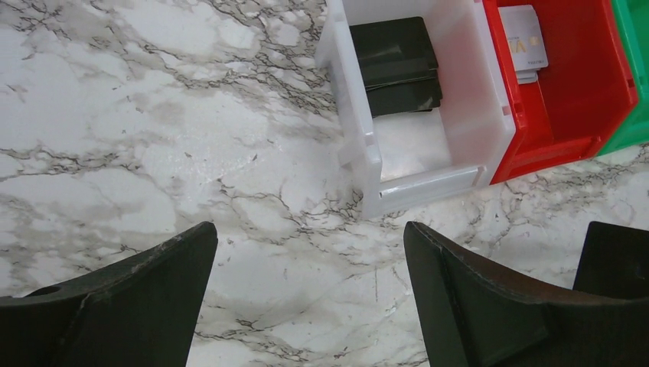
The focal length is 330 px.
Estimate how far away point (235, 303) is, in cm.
27.8
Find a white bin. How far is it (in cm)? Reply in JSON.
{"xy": [422, 156], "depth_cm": 31.6}
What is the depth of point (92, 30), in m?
0.272
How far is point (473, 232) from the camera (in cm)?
32.2
